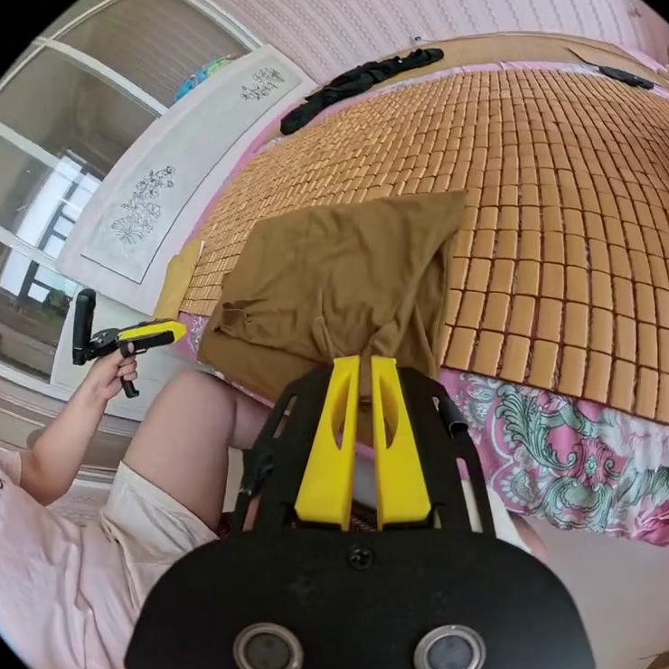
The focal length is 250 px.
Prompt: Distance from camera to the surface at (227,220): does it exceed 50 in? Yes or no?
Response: no

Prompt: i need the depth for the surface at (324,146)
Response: Approximately 27.5 in.

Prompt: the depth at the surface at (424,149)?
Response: 16.7 in, roughly.

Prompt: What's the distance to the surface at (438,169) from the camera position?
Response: Roughly 15.1 in.

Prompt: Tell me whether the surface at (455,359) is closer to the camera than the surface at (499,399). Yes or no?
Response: no

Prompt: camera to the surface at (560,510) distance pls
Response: It's about 5.5 in away.

